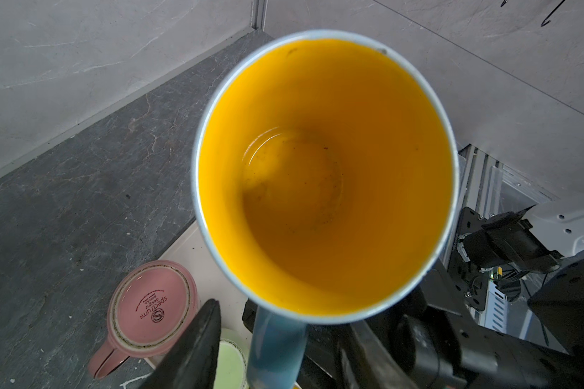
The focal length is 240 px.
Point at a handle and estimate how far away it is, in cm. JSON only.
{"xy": [272, 383], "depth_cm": 8.5}
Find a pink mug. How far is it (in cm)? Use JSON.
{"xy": [153, 303], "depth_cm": 25.2}
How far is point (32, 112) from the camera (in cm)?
41.9
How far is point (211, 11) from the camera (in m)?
0.63
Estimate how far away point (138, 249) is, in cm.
38.2
